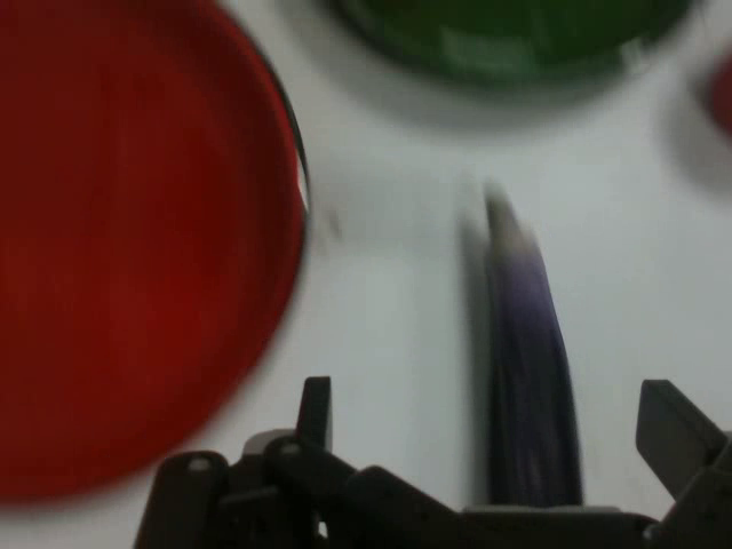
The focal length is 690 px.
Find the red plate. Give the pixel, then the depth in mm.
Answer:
(125, 240), 326 mm

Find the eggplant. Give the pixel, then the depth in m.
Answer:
[528, 343], 0.300 m

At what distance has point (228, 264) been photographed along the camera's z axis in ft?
1.060

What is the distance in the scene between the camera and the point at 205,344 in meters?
0.318

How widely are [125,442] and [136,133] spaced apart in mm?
143

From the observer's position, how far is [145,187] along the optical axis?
0.329 meters

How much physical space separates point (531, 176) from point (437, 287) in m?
0.076

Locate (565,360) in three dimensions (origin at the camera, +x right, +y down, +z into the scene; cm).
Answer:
(8.7, 3.8, 30.3)

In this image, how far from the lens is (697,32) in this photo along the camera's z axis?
371 mm

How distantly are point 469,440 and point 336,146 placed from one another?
160 mm

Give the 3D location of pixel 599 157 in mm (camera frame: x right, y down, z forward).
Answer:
(120, -60, 359)

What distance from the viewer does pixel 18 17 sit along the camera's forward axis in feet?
1.085

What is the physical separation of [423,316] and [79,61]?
0.674ft

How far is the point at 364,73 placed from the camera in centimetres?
35.8

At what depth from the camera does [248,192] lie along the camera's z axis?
323 mm

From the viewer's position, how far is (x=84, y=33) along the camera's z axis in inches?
13.11
